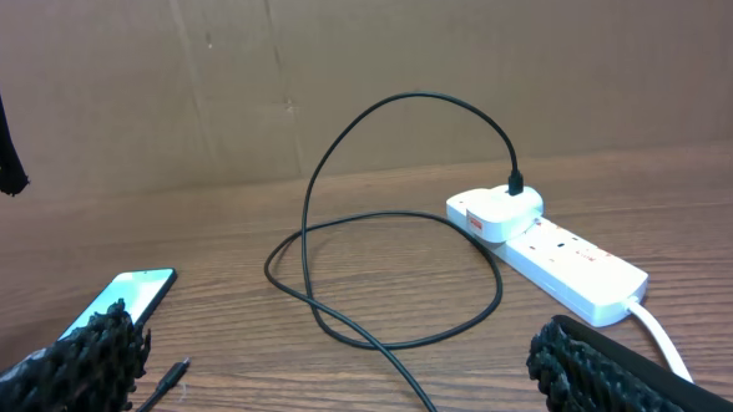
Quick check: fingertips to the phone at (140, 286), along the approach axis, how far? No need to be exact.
Around 28 cm forward.
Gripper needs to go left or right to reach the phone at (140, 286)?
Left for the phone at (140, 286).
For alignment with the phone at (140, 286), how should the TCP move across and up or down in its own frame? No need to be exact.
Move the gripper 23 cm left and 21 cm down.
